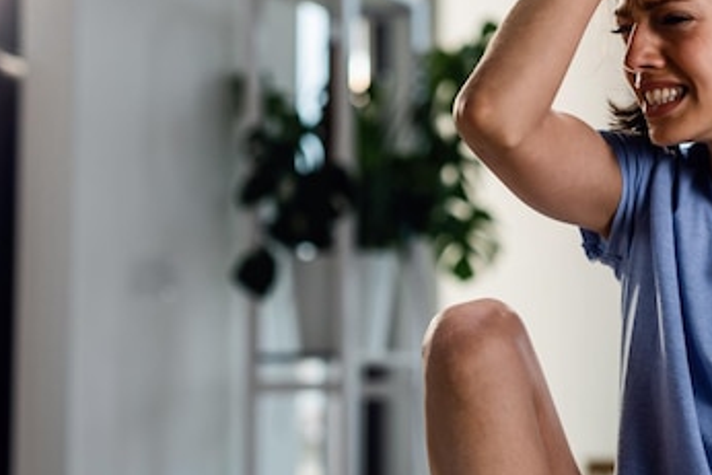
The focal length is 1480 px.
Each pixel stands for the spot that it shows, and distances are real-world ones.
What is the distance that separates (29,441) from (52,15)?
95 centimetres

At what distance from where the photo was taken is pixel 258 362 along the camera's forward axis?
3.66 metres

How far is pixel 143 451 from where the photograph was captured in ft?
11.6

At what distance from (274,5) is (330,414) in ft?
3.93

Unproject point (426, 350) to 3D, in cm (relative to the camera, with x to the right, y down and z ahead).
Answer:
(6, 10, 133)

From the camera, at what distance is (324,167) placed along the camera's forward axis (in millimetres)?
3573

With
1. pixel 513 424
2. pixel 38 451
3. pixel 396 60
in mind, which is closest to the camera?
pixel 513 424

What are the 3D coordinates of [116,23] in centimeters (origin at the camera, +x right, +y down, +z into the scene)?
(-56, -50, 348)

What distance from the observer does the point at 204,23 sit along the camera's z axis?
12.5ft

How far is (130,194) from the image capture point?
3.49m

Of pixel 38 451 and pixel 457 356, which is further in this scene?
pixel 38 451

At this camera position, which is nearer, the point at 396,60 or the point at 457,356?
the point at 457,356

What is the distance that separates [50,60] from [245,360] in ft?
3.14

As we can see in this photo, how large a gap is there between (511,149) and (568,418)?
3525 millimetres

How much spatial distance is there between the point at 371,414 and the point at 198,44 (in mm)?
1612

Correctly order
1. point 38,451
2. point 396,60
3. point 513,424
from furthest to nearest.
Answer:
point 396,60, point 38,451, point 513,424

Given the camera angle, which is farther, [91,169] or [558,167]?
[91,169]

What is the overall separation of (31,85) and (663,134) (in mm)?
2338

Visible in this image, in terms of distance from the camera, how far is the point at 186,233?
369 cm

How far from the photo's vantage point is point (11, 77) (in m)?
3.39

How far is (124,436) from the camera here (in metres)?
3.47

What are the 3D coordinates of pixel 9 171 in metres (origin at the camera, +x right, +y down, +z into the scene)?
(-0.78, -0.15, 3.37)

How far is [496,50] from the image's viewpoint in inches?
50.0
